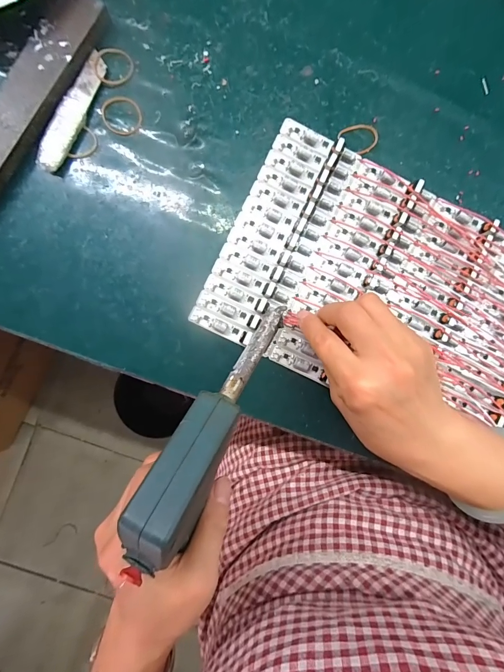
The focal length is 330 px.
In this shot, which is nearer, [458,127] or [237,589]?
[458,127]

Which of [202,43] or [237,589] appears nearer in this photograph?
[202,43]

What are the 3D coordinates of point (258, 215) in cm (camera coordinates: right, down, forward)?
(0.6, -10.3, 28.6)

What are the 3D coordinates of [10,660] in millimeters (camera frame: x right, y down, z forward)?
(-719, 967, 998)

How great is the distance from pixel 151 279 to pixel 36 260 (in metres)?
0.095

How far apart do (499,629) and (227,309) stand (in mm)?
348

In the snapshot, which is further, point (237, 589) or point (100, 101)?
point (237, 589)

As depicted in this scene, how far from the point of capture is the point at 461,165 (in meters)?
0.300

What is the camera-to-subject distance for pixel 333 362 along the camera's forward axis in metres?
0.219

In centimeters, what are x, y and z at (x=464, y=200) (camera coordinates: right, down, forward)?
(19.1, -12.2, 30.1)

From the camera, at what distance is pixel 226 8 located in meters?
0.286

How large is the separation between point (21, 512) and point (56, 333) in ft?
3.352

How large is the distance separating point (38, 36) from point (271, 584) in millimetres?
493

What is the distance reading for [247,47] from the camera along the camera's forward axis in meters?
0.287

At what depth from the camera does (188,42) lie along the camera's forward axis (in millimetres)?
284

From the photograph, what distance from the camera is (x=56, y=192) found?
0.276 meters

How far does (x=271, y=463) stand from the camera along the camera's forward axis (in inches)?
15.11

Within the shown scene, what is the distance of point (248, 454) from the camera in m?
0.406

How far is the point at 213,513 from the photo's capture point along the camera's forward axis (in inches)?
8.49

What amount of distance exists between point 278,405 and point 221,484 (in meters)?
0.085

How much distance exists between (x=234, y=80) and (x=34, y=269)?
233 mm
